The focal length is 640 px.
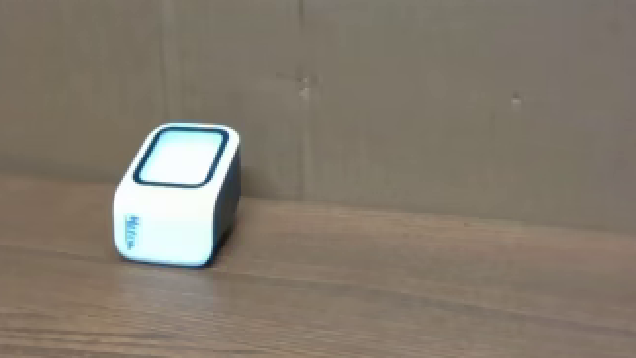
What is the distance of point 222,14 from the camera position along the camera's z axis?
0.622 m

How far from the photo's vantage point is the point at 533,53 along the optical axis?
1.857 ft

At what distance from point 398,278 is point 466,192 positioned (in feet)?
0.489

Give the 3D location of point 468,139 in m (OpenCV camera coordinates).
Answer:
(0.138, -0.035, 0.605)

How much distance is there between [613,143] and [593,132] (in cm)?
2.0

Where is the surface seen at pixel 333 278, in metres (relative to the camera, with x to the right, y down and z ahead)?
(0.012, 0.081, 0.513)

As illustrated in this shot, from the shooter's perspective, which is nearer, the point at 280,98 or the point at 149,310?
the point at 149,310

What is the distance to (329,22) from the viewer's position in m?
0.599

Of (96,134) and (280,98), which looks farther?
(96,134)

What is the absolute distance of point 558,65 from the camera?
1.852 ft

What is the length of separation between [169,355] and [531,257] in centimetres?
31.4

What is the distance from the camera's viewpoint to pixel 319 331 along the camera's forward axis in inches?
17.51

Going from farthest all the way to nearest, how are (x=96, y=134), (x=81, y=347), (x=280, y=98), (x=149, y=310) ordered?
1. (x=96, y=134)
2. (x=280, y=98)
3. (x=149, y=310)
4. (x=81, y=347)

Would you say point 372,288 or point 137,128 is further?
point 137,128

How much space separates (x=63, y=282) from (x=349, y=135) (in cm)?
29.9

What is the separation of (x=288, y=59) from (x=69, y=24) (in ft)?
0.806

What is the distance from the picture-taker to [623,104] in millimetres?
563

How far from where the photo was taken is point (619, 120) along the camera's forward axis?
56.8cm

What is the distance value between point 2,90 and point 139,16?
0.210m

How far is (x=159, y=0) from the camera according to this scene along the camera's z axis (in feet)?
2.078

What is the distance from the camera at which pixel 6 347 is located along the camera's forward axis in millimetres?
418

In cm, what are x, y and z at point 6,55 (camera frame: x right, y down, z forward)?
(-35.3, -14.0, 70.3)

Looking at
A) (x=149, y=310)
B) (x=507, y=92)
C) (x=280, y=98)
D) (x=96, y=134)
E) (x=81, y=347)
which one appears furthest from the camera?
(x=96, y=134)
